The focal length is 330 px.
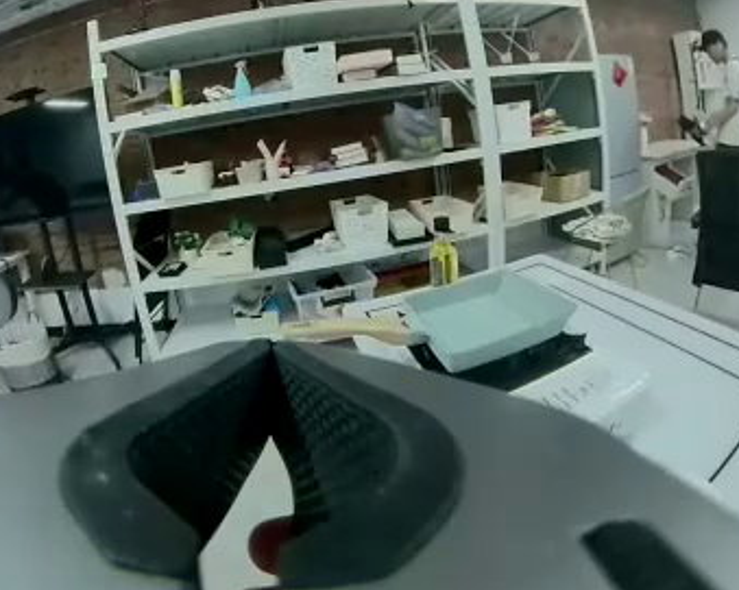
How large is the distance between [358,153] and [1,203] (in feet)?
7.642

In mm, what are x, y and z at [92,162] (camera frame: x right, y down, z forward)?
(-1547, -667, 1317)

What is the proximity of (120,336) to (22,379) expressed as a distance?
0.858 m

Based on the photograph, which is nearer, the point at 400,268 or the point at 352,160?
the point at 352,160

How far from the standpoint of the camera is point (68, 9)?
3.555 feet

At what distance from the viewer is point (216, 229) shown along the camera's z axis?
207.0cm

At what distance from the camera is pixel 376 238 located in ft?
5.803

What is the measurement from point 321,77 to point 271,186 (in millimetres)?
611

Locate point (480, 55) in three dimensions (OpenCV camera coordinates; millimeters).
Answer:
(688, -1218, 1507)

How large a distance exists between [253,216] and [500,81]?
2069 millimetres

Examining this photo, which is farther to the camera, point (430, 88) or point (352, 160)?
point (430, 88)

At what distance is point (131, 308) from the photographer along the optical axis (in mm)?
2141

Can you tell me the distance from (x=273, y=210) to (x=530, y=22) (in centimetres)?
244.8

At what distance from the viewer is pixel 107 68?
137.5 cm

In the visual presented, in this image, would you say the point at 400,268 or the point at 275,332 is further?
the point at 400,268

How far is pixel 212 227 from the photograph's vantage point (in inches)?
80.88

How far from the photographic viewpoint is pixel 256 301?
2034 millimetres

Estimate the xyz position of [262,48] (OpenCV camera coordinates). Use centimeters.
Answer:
(-61.7, -155.9, 162.9)

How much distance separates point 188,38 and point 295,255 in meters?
1.313

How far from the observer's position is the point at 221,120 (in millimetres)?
1719

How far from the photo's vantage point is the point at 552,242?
2.686m
